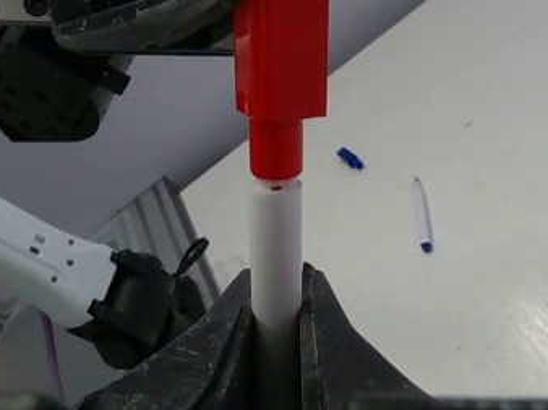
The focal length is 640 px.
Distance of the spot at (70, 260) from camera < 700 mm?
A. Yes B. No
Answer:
A.
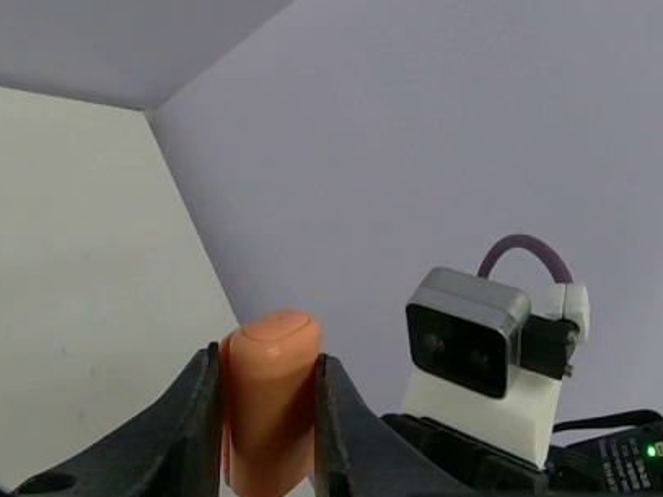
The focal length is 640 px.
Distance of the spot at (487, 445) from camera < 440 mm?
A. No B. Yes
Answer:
B.
